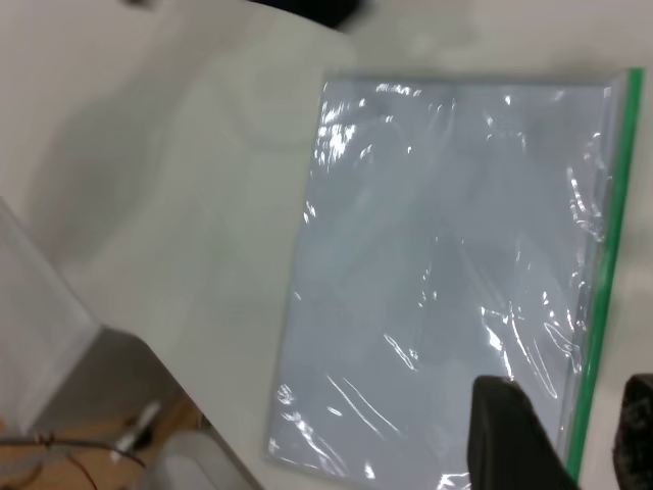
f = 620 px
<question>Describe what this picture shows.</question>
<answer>A shiny clear plastic bag or sleeve with a green strip along one edge lies flat on a pale surface, with dark gripper fingers at the lower right.</answer>
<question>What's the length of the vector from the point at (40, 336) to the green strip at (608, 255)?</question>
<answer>52.4 cm</answer>
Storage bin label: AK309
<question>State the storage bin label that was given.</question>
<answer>AK309</answer>
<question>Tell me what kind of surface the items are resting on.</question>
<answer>They are on a smooth, pale, off-white tabletop.</answer>
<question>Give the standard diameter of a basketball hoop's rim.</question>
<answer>18 inches (about 46 cm)</answer>
